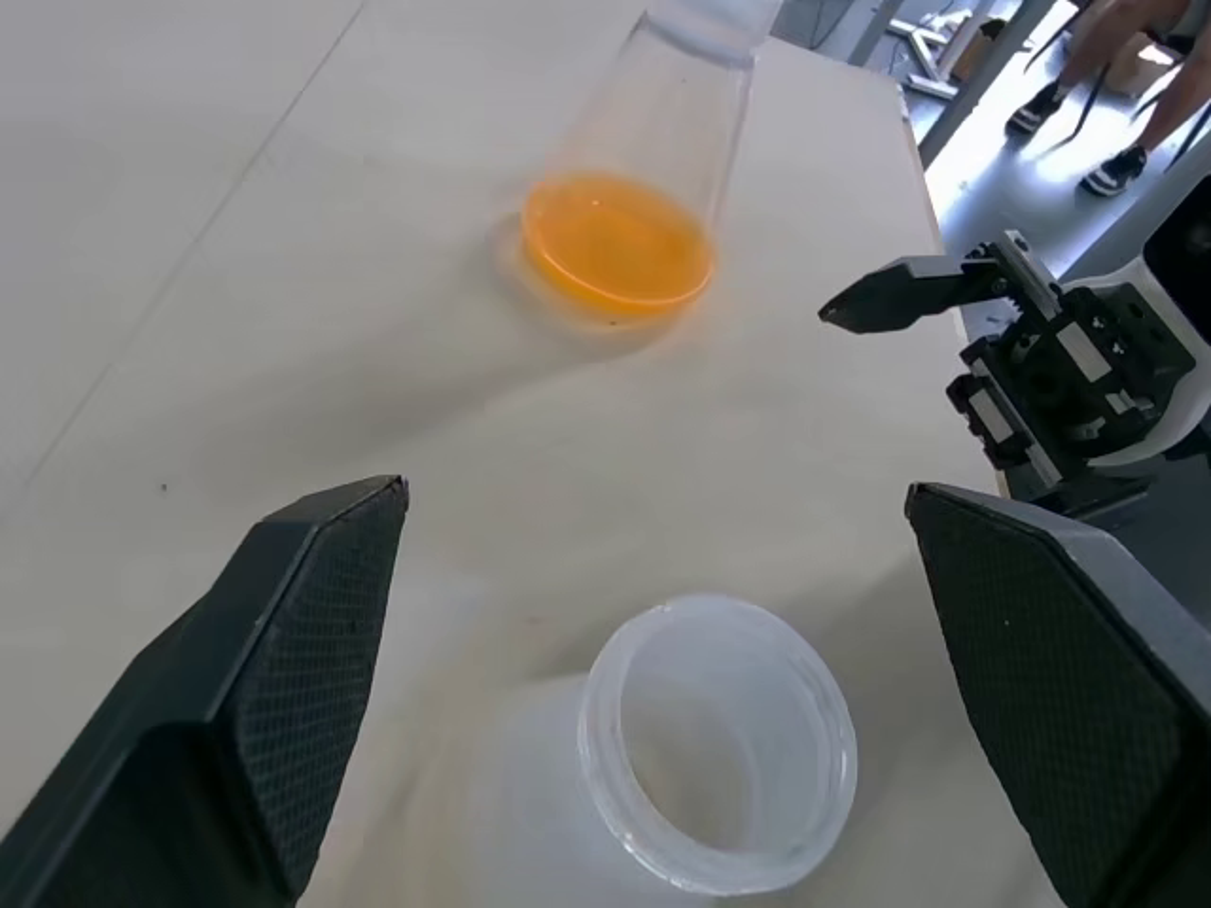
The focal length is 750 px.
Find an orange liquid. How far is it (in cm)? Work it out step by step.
Position in the image: (640, 254)
Endpoints: (528, 201), (704, 289)
Span in the image = sqrt((704 - 528)**2 + (289 - 201)**2) = 197 px
Actual span ~ 10.0 cm
Distance from the camera = focal length * actual span / span in the image = 750 * 10.0 / 197 = 38.1 cm
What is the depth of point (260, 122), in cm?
37.0
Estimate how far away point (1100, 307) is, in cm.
22.3
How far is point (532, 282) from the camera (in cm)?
34.9
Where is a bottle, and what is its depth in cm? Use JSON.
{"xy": [619, 212], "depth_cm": 39.2}
